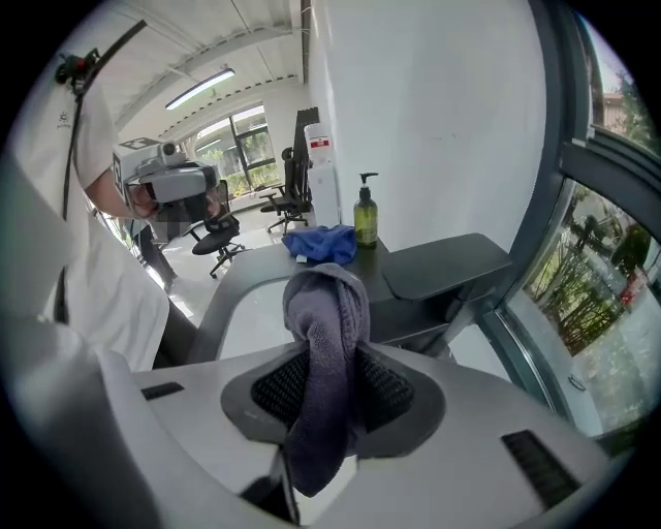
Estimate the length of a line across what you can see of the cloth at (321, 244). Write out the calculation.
Physical size ~ 20.0 cm
Edge pixels: (284, 244), (355, 244)
Apparent size = 355 - 284 = 71 px
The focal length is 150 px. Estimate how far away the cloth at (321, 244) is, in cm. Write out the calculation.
Depth = focal length * physical size / apparent size = 150 * 20.0 / 71 = 42.3 cm
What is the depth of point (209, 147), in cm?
287.0
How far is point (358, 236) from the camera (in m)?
0.400
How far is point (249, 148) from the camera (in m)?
3.082
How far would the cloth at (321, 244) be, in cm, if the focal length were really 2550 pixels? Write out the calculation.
Depth = focal length * physical size / apparent size = 2550 * 20.0 / 71 = 718.3 cm
